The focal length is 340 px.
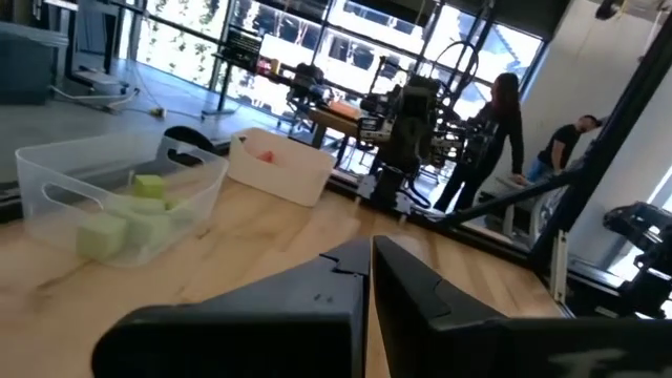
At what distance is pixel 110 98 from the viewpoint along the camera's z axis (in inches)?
138.07

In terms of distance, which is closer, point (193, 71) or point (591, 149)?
point (591, 149)

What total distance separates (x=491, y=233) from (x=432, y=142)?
370 millimetres

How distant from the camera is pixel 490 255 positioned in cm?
74.2

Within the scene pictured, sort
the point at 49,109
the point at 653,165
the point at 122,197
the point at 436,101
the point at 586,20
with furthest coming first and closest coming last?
the point at 586,20 > the point at 653,165 > the point at 49,109 > the point at 436,101 > the point at 122,197

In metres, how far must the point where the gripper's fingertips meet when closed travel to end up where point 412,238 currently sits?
0.586

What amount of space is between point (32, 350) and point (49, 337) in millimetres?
13

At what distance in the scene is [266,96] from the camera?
4.234m

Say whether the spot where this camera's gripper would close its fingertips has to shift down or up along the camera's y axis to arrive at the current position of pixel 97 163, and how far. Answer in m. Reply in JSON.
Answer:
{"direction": "up", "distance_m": 0.055}

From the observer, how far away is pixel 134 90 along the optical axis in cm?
385.7

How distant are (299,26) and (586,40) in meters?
3.286

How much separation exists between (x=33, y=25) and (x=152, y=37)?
1.344m

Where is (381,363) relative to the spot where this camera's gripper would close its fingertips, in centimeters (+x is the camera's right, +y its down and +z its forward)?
(3.2, 15.2, 22.9)

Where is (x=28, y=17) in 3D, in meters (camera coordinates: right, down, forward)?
(-2.699, -1.525, 2.938)

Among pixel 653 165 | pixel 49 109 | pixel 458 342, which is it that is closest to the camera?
pixel 458 342

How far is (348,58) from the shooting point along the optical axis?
405.3cm

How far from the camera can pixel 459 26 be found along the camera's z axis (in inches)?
157.13

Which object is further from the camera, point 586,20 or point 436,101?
point 586,20

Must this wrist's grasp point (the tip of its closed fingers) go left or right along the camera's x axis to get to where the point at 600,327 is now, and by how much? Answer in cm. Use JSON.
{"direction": "right", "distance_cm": 1.7}

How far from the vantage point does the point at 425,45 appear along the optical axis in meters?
4.082

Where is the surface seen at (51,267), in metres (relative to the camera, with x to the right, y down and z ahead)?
(-0.262, 0.068, 0.306)

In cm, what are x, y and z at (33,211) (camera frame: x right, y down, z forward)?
(-29.1, 1.8, 31.9)

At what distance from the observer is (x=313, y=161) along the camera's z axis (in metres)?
0.730

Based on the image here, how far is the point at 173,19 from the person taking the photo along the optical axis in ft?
13.435

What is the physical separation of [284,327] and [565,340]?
30mm

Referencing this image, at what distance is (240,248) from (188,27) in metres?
4.559
